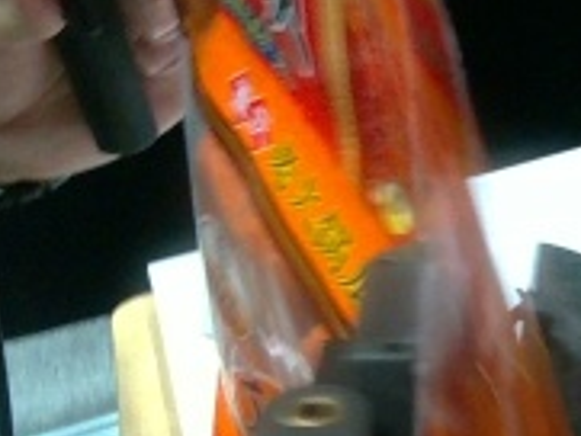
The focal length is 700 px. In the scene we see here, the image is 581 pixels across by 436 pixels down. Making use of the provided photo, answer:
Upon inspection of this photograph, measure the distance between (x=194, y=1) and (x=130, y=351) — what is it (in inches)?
16.00

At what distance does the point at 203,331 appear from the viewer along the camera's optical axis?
517 mm

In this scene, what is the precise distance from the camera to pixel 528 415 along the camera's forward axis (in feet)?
0.294

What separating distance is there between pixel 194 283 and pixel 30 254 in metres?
1.013

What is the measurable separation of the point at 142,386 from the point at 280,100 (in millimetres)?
374

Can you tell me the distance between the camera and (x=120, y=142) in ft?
0.915

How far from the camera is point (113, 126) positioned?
0.896ft

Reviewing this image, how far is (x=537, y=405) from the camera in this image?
0.089 m

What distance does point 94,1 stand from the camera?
0.228 metres

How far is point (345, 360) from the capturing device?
0.082 meters

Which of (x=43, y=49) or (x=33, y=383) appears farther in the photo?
(x=33, y=383)

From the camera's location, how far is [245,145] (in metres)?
0.152

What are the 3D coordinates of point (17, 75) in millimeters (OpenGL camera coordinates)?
(-93, 49, -267)

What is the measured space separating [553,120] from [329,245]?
1.443m

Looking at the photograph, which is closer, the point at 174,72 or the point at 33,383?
the point at 174,72

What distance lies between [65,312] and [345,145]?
59.68 inches

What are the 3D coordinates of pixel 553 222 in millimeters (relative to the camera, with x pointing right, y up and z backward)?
(218, -3, -555)

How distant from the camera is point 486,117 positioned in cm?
140.0

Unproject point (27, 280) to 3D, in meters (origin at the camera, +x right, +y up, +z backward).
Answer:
(-0.522, -0.131, -1.515)
